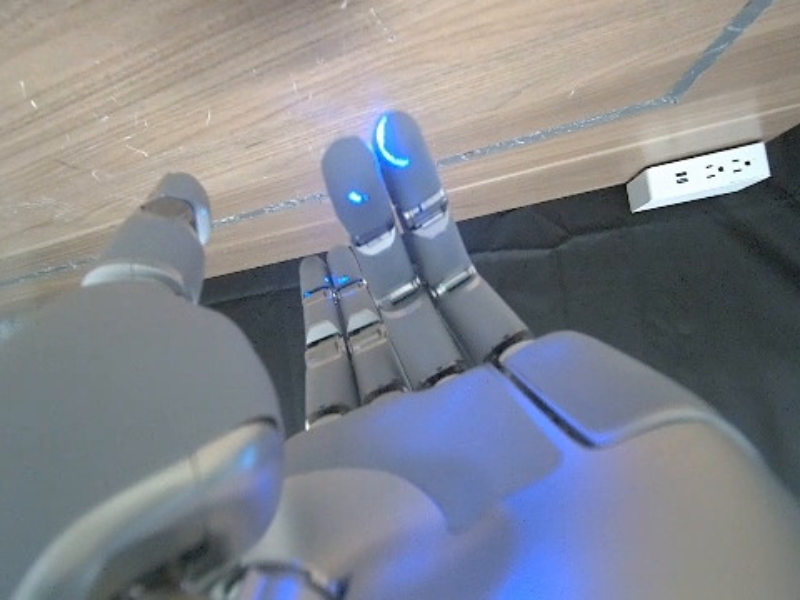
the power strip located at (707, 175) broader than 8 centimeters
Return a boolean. False
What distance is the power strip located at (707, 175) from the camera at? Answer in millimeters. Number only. 499
